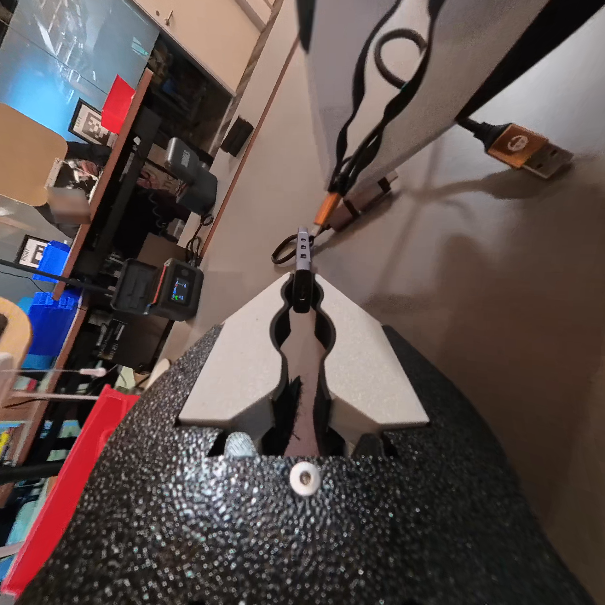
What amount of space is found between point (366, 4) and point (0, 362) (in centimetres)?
39.3

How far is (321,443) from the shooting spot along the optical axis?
0.516 ft

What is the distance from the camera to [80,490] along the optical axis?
18.6 centimetres

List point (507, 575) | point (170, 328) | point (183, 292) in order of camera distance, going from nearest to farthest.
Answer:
point (507, 575), point (183, 292), point (170, 328)

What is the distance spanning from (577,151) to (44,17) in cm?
421.2

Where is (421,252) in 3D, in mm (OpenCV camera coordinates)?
(70, -29, 150)

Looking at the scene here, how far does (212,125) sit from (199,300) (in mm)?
4005

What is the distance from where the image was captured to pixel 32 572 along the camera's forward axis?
0.20m

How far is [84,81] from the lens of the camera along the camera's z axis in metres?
2.60

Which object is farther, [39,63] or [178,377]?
[39,63]

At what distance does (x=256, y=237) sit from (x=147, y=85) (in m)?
1.51

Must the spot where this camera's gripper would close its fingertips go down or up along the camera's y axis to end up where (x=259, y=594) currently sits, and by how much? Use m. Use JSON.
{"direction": "down", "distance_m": 0.058}

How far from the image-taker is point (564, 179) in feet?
0.37

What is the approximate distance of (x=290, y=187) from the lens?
0.28 meters

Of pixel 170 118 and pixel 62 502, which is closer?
pixel 62 502

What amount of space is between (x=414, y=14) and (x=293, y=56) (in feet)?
0.78

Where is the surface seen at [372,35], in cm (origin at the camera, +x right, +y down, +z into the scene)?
(2.3, -8.9, 8.5)

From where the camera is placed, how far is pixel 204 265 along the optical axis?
0.39 m

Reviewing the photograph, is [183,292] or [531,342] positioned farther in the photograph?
[183,292]

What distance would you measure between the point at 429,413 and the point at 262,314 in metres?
0.06

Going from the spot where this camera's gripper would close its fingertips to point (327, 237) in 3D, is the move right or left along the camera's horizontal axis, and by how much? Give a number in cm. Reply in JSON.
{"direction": "right", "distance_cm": 2.1}

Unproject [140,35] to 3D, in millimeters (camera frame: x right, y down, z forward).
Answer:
(-1748, -2881, 2742)

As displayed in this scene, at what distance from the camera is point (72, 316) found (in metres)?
1.40

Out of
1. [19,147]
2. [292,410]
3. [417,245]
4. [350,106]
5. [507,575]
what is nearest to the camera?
[507,575]

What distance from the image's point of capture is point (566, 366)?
0.10 meters

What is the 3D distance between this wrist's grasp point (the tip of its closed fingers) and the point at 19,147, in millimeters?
1606

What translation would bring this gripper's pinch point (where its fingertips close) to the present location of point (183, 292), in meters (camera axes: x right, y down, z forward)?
(-0.162, 0.001, 0.194)
